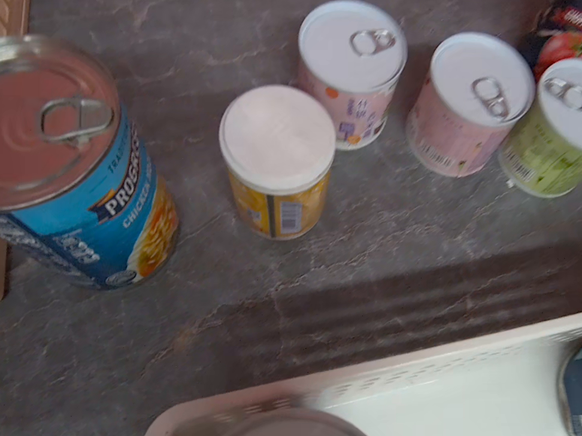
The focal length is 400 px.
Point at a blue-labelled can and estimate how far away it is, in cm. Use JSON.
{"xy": [26, 143], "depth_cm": 17.4}
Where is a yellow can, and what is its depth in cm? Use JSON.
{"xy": [278, 131], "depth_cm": 23.1}
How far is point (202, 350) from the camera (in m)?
0.258
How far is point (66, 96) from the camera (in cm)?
18.4
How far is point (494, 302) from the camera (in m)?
0.295
